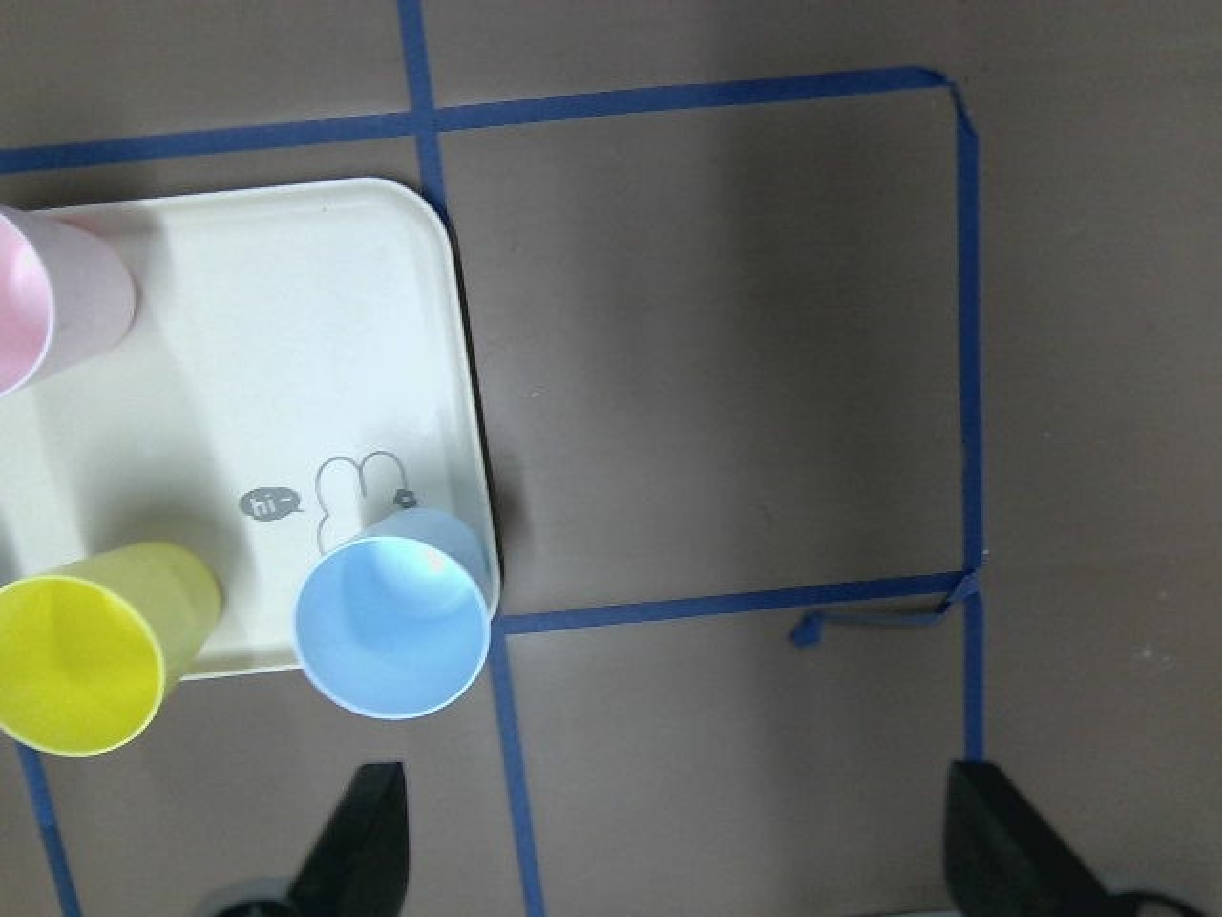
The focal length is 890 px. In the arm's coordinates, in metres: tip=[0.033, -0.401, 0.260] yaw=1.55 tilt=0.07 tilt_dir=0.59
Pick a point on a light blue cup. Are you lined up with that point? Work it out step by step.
Light blue cup: pixel (392, 610)
Going straight down, the gripper lands at: (623, 488)
Gap right in the image ≈ -0.111 m
Gap up in the image ≈ -0.052 m
Image right, in the arm's axes = (cos(yaw), sin(yaw)) = (cos(1.55), sin(1.55)) = (0.021, 1.000)
Image up, in the arm's axes = (-sin(yaw), cos(yaw)) = (-1.000, 0.021)
Move = gap right × image right + gap up × image up = -0.111 × (0.021, 1.000) + (-0.052) × (-1.000, 0.021) = (0.050, -0.112) m
Target = tip + move = (0.033, -0.401) + (0.050, -0.112) = (0.083, -0.513) m
Distance to move = √(0.050² + (-0.112)²) = 0.123 m
Lined up (within 0.02 m)? 0.123 ≥ 0.02, so no
